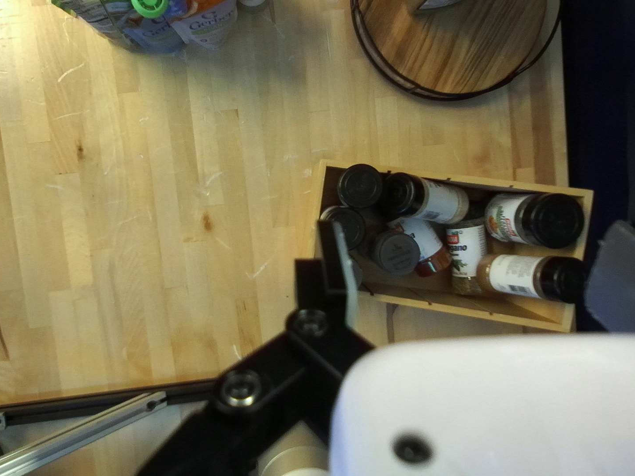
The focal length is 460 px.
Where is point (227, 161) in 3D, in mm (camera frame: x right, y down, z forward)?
(-111, -94, 560)

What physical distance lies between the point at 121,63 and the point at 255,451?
0.549m

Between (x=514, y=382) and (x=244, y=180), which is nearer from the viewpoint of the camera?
(x=514, y=382)

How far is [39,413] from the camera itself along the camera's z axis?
543 mm

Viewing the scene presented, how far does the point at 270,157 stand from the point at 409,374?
1.643 feet

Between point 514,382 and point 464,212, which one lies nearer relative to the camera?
point 514,382

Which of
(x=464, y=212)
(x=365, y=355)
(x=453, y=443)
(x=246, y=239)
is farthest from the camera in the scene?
(x=246, y=239)

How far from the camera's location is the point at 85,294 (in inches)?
21.76

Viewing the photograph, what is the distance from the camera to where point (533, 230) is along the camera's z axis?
474 mm

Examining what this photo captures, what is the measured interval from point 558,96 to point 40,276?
0.683m

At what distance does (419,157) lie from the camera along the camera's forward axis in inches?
23.25

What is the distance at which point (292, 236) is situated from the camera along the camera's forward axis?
57.9 centimetres

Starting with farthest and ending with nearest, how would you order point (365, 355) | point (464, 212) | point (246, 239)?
point (246, 239) → point (464, 212) → point (365, 355)

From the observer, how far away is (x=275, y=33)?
21.81 inches

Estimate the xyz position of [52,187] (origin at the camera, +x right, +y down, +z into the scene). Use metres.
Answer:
(-0.321, -0.061, 0.536)

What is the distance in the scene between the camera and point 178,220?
559 mm

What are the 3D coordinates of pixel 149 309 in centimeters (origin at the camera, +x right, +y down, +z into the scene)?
(-21.0, 8.9, 56.5)

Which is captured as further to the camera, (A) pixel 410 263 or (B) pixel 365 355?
(A) pixel 410 263

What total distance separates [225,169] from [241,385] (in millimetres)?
483

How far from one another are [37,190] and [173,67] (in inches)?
8.69

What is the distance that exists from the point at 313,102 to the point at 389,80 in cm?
9.8

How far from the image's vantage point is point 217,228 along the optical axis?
56.6cm

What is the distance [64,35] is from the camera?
52.2cm
